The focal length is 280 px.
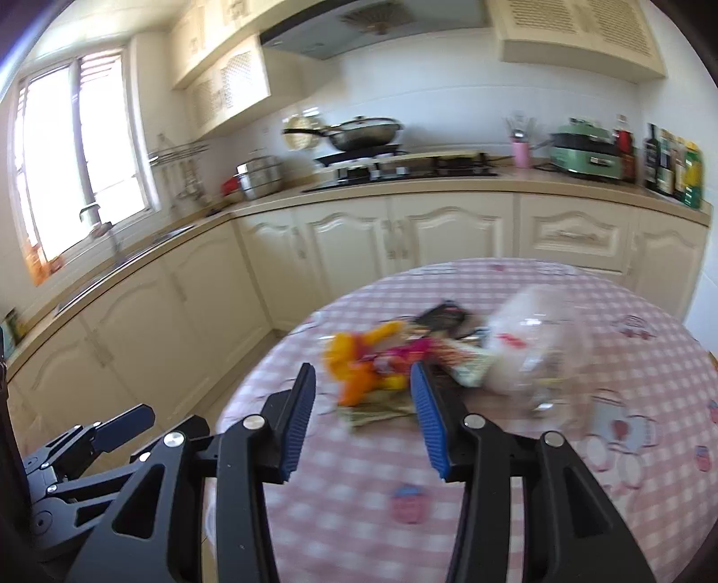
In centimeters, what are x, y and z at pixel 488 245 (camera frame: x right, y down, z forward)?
(39.6, -17.1, 79.0)

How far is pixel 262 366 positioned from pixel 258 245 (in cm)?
107.2

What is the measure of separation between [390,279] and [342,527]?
1.134ft

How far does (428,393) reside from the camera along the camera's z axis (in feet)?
0.31

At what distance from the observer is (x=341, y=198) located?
92.2 centimetres

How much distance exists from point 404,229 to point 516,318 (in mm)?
715

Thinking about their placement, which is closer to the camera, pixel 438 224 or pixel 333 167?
pixel 438 224

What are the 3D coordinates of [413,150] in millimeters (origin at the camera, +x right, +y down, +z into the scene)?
(258, -746, 1229)

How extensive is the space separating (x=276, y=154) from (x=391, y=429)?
1.81 m

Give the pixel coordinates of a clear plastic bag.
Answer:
(525,350)

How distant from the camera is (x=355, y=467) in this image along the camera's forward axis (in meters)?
0.18

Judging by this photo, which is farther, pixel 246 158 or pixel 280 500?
pixel 246 158

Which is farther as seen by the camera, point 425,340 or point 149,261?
point 149,261

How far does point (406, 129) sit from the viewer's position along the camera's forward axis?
3.882 ft

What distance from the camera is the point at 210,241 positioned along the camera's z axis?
112.1 centimetres

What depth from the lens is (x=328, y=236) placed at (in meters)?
1.04

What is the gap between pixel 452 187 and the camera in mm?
742

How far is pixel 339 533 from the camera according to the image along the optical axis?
0.436 feet
